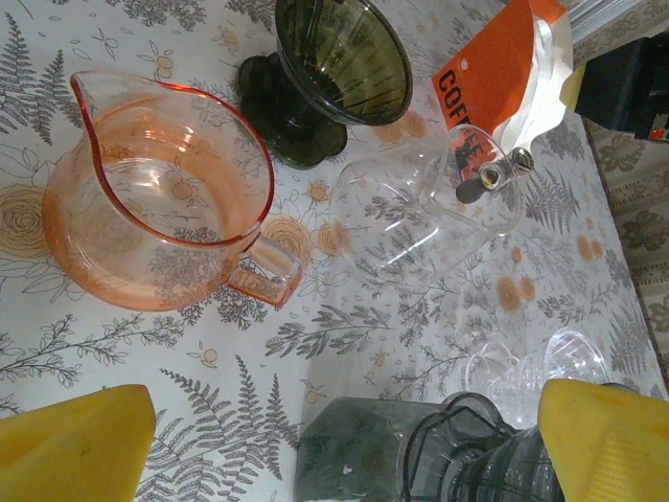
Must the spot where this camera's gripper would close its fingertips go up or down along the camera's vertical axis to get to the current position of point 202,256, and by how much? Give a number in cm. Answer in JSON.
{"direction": "up", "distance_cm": 3.2}

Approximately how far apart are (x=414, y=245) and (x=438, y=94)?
194 mm

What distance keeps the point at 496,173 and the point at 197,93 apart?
21.7 centimetres

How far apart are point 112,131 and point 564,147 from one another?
62.6 centimetres

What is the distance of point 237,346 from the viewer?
0.249 meters

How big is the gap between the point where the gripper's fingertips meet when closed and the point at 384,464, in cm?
11.7

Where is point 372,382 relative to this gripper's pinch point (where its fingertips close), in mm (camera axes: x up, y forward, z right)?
(-62, 206, 24)

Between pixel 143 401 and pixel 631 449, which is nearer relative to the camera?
pixel 631 449

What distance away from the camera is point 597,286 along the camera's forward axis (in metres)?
0.554

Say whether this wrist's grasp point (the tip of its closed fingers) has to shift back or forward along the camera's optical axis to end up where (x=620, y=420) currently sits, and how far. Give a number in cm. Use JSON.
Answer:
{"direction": "back", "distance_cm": 2.5}

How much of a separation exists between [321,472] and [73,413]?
187 millimetres

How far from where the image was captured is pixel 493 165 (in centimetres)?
29.5

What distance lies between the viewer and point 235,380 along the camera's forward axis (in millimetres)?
243

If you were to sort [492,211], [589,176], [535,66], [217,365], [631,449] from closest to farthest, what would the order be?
1. [631,449]
2. [217,365]
3. [535,66]
4. [492,211]
5. [589,176]

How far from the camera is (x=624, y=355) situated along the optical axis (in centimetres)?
54.7

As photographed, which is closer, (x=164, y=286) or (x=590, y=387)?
(x=590, y=387)

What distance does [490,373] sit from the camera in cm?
36.5

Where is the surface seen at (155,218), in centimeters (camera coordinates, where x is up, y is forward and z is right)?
(2.0, 24.1, -10.9)

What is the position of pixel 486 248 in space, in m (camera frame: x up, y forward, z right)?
(0.003, 0.427, 0.156)

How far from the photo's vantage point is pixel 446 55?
1.593 ft

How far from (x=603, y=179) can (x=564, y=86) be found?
1.577ft

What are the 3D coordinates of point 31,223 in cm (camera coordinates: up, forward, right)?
(1.4, 20.5, -15.6)

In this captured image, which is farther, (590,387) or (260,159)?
(260,159)

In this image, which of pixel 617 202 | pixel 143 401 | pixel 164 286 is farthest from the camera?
pixel 617 202

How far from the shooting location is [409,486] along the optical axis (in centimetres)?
17.7

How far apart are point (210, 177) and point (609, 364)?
537 millimetres

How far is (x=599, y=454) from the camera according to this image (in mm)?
73
